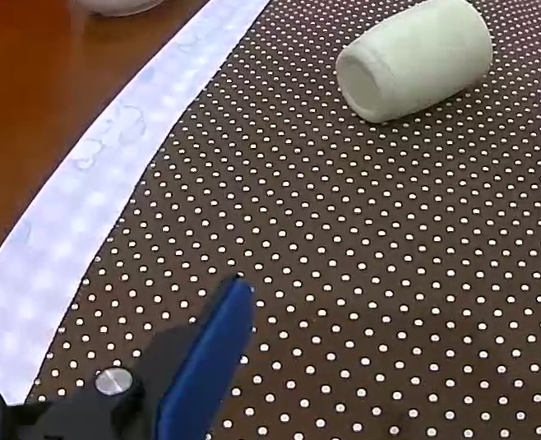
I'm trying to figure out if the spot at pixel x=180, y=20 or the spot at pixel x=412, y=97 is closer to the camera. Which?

The spot at pixel x=412, y=97 is nearer the lens.

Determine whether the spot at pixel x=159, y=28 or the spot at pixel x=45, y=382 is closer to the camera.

Looks like the spot at pixel x=45, y=382.

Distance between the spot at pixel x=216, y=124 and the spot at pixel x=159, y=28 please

Straight line: 21.0 cm.

